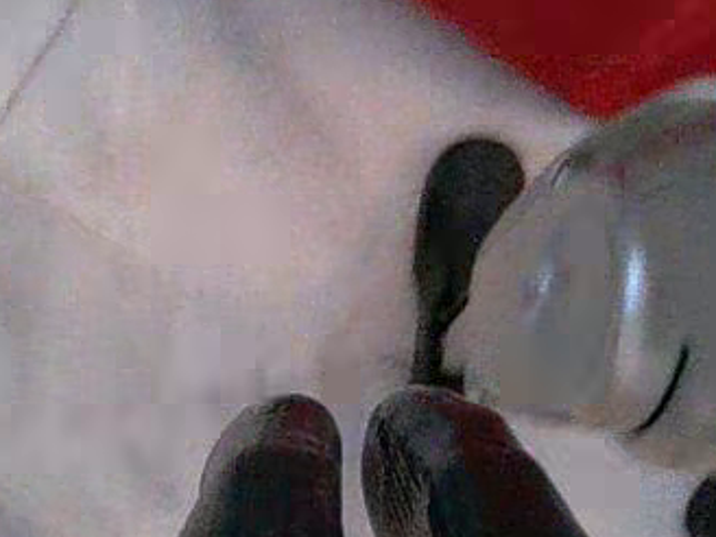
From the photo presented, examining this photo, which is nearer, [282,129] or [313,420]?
[313,420]

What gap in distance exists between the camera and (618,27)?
508 mm

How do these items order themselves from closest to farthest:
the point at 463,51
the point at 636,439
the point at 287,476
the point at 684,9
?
the point at 287,476
the point at 636,439
the point at 684,9
the point at 463,51

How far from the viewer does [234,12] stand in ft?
1.958

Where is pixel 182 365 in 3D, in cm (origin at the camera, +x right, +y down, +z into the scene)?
(-12.4, 6.9, 61.1)

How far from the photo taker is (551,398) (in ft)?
0.888

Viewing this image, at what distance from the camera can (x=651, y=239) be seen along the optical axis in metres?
0.229

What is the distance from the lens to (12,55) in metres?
0.603

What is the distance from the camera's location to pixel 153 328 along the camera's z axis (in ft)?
2.004

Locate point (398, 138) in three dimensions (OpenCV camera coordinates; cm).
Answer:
(2.5, -8.4, 59.9)

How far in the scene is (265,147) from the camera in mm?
603

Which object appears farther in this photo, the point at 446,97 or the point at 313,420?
the point at 446,97

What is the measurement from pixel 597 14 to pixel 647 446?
0.318 metres

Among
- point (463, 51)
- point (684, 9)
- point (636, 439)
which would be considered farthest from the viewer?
point (463, 51)

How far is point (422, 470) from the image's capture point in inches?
3.02

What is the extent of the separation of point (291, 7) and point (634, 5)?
8.61 inches

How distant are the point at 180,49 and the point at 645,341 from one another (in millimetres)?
448

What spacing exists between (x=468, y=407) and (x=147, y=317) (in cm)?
54.8

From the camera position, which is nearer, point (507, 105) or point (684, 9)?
point (684, 9)

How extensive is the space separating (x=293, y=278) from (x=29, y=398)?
209mm

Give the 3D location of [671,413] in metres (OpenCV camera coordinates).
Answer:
(0.082, 0.038, 0.235)

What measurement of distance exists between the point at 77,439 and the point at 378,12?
1.173 ft

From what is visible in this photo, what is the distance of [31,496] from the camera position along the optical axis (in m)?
0.614
